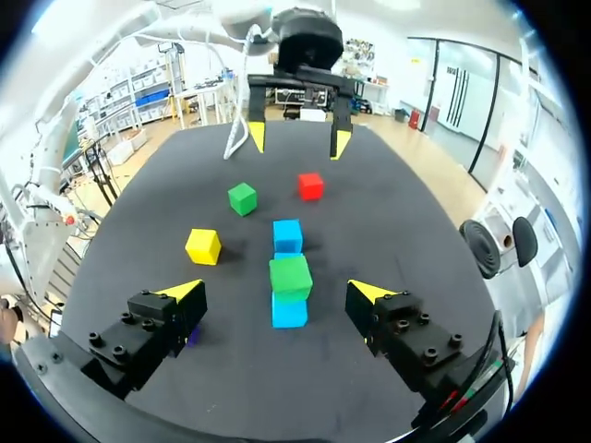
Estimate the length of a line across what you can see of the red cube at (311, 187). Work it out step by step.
Real span ≈ 4.0 cm
Opposite edges: (310, 174), (312, 199)
Apparent span = √((312 - 310)² + (199 - 174)²) = 25 px
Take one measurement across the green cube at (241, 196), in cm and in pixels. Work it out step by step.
Real span ≈ 4.1 cm
Opposite edges: (236, 187), (250, 211)
Apparent span = √((250 - 236)² + (211 - 187)²) = 28 px
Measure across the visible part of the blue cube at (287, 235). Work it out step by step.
Real span ≈ 3.2 cm
Opposite edges: (273, 235), (302, 235)
Apparent span = 302 - 273 = 29 px
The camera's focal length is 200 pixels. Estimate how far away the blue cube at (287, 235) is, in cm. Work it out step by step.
Depth = focal length × real span / apparent span = 200 × 3.2 / 29 = 22.1 cm
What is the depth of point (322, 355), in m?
0.15
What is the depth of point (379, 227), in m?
0.27
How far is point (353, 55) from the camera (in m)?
3.04
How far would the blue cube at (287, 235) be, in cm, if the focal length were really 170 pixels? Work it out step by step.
Depth = focal length × real span / apparent span = 170 × 3.2 / 29 = 18.8 cm
